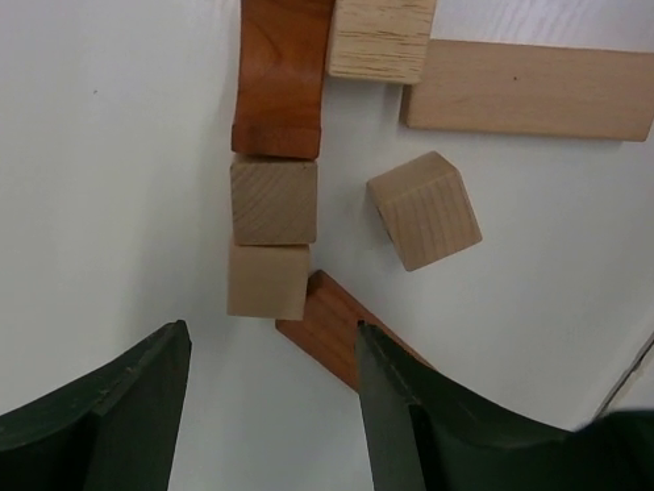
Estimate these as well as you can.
If rows were numbered upward starting from the bottom edge, which of the tilted cube @ [425, 211] or the long pale bar @ [536, 90] would be in a higher-numbered row?
=> the long pale bar
Suppose an object were set at the exact midpoint of the long pale bar @ [536, 90] and the tilted cube @ [425, 211]. Would it show up right of the long pale bar @ [536, 90] in the image?
=> no
Horizontally in the camera view, the space between the long pale bar @ [536, 90] and the tilted cube @ [425, 211] lies on which side of the tilted cube @ [425, 211], right or left?
=> right
